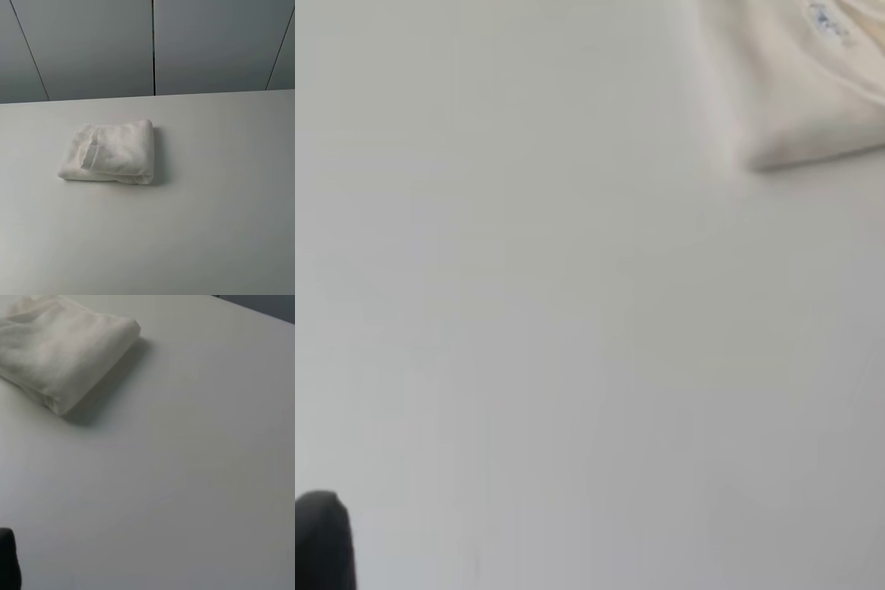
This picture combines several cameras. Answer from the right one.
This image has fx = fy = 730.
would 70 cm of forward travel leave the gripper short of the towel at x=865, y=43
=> no
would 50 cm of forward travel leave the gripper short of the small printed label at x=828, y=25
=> no
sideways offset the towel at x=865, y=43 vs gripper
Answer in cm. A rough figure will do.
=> I need to move sideways to line up with the towel at x=865, y=43, and the move is 15 cm to the right.
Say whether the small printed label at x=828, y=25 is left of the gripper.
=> no
